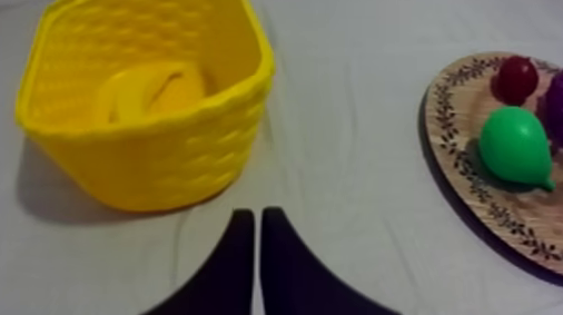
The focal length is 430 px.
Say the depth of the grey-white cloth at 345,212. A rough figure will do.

approx. 35 cm

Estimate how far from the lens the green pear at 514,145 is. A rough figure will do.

approx. 34 cm

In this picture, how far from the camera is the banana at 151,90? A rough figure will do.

approx. 44 cm

